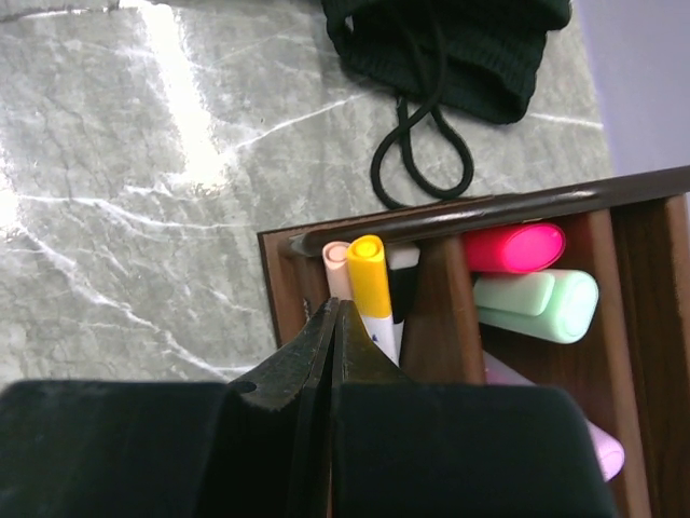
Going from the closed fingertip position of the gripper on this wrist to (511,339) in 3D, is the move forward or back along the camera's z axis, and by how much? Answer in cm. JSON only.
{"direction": "forward", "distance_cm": 3.4}

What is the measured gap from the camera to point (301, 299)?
0.214 meters

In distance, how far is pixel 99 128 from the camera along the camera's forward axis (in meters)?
0.209

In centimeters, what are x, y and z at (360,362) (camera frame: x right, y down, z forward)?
(0.2, 2.2, 8.9)

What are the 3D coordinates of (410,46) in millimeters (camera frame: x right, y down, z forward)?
(32, -117, 236)

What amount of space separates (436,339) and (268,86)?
164mm

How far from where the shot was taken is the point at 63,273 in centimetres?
20.4

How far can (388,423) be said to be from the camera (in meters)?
0.032

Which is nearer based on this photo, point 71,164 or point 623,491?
point 623,491

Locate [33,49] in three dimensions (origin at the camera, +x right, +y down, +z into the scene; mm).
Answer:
(-153, -99, 201)

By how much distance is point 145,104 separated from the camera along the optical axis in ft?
0.708

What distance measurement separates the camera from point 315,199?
24.3 centimetres

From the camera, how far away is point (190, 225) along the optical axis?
222 millimetres

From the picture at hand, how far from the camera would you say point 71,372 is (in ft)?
0.674

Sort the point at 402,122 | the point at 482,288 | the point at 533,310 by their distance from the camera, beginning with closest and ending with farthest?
the point at 533,310 → the point at 482,288 → the point at 402,122

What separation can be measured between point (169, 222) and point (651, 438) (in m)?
0.239

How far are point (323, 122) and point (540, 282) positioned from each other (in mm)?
158

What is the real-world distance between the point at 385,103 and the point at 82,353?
21.3 centimetres

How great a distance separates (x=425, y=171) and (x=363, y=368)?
0.198 m

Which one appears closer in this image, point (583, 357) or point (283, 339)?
point (583, 357)

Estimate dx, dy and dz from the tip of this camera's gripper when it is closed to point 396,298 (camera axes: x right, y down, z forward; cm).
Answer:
(2.3, -0.1, 2.7)

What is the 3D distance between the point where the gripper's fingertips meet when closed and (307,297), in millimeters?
55

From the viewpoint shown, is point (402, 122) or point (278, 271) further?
point (402, 122)

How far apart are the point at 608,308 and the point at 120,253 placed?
0.709 ft

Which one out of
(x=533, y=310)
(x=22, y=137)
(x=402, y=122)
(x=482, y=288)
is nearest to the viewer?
(x=533, y=310)

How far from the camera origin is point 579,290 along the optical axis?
13.2 centimetres

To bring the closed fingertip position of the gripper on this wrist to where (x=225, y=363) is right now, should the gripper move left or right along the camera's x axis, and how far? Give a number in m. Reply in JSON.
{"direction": "left", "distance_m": 0.063}
